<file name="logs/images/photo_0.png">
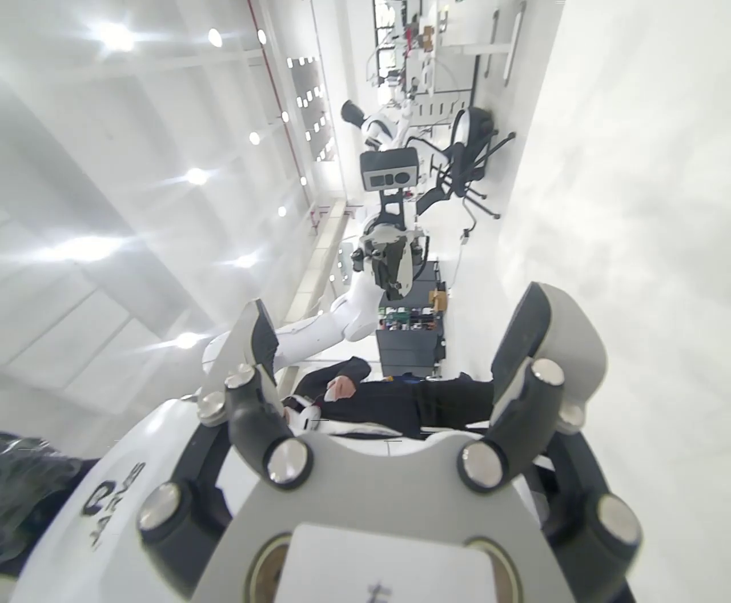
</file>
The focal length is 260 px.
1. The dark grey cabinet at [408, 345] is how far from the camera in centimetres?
475 cm.
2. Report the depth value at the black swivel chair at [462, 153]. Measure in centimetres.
That's 229 cm.
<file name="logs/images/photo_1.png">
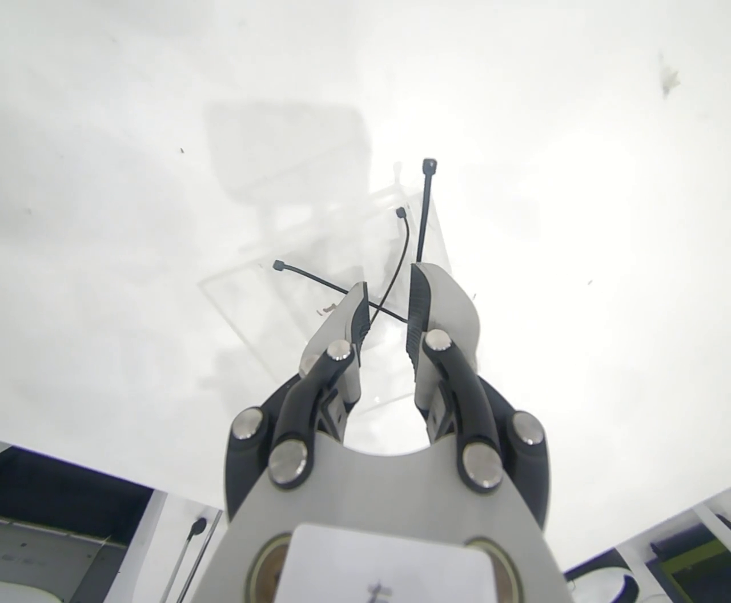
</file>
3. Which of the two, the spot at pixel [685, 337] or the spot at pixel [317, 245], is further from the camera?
I'd go with the spot at pixel [685, 337].
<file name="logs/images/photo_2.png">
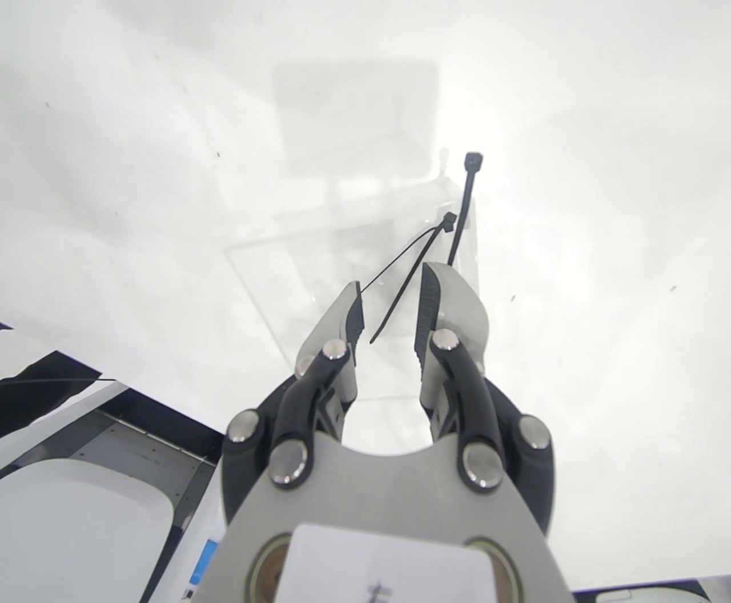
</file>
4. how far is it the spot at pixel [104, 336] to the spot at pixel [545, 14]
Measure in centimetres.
Roughly 31 cm.
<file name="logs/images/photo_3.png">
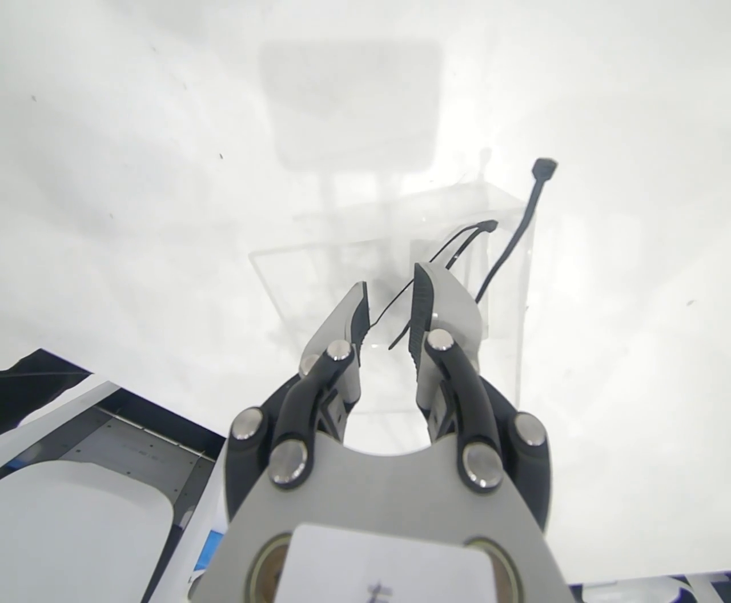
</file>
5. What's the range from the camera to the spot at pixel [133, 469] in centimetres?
About 42 cm from the camera.
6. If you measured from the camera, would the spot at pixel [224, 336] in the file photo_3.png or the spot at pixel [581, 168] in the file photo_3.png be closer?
The spot at pixel [581, 168] in the file photo_3.png.
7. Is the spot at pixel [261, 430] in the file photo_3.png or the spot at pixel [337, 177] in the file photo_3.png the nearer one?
The spot at pixel [261, 430] in the file photo_3.png is closest.
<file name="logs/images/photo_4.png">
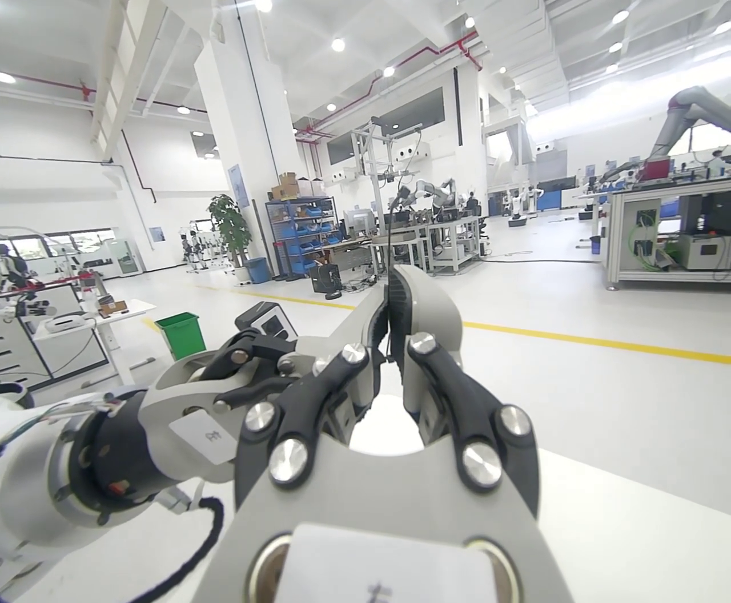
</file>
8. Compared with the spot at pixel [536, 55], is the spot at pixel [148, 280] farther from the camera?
yes
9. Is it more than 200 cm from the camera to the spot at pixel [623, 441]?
no
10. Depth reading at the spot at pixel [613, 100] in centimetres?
Maybe 569 cm.
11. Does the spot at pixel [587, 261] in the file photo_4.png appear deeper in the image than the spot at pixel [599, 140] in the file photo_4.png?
no
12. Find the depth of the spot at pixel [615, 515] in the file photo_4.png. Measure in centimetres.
It's about 31 cm away.
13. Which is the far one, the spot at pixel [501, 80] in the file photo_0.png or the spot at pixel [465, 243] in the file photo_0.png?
That's the spot at pixel [465, 243] in the file photo_0.png.
